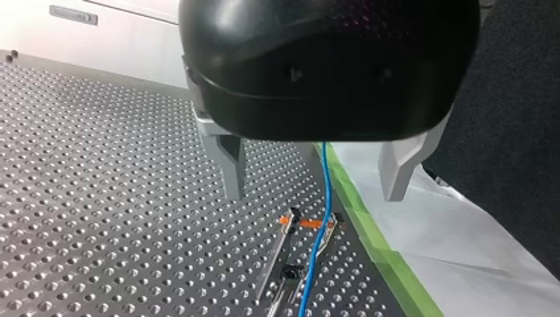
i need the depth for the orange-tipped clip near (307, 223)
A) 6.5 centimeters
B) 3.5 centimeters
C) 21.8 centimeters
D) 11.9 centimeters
C
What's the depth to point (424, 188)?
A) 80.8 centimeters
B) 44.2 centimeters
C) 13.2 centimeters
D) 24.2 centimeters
A
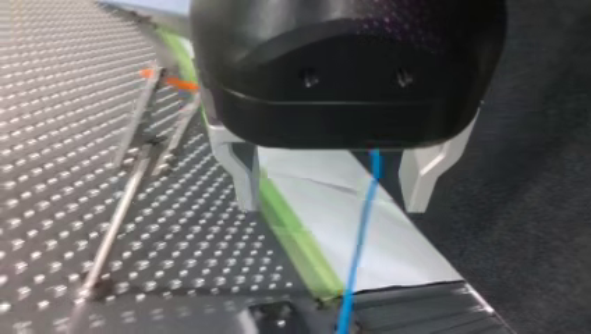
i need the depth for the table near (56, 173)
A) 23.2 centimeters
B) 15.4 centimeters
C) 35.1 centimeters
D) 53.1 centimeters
C
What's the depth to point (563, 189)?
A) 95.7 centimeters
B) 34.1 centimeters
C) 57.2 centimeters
C
